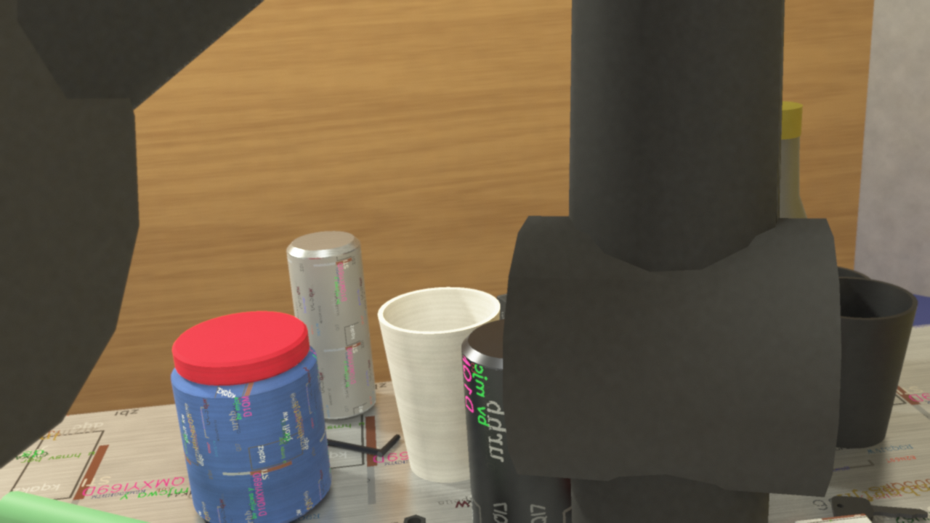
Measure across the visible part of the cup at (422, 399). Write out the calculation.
True size ≈ 12.1 cm
Edges: (410, 467), (443, 287)
Size in pixels = √((443 - 410)² + (467 - 287)²) = 183 px
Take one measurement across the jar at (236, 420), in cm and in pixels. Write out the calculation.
True size ≈ 8.5 cm
Edges: (180, 428), (322, 410)
Size in pixels = √((322 - 180)² + (428 - 410)²) = 143 px
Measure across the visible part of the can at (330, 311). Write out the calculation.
True size ≈ 14.0 cm
Edges: (322, 231), (341, 420)
Size in pixels = √((341 - 322)² + (420 - 231)²) = 190 px
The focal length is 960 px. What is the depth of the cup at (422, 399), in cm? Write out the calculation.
Depth = focal length × true size / size in pixels = 960 × 12.1 / 183 = 63.5 cm
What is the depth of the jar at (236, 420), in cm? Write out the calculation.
Depth = focal length × true size / size in pixels = 960 × 8.5 / 143 = 57.1 cm
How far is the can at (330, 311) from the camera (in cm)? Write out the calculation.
Depth = focal length × true size / size in pixels = 960 × 14.0 / 190 = 70.7 cm
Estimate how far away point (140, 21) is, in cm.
16.4
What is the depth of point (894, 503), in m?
0.572
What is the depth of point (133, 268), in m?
1.034
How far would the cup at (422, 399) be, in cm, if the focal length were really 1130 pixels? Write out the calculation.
Depth = focal length × true size / size in pixels = 1130 × 12.1 / 183 = 74.7 cm
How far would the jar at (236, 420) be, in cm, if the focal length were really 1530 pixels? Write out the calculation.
Depth = focal length × true size / size in pixels = 1530 × 8.5 / 143 = 90.9 cm
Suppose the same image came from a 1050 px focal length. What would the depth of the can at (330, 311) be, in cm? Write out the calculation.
Depth = focal length × true size / size in pixels = 1050 × 14.0 / 190 = 77.4 cm
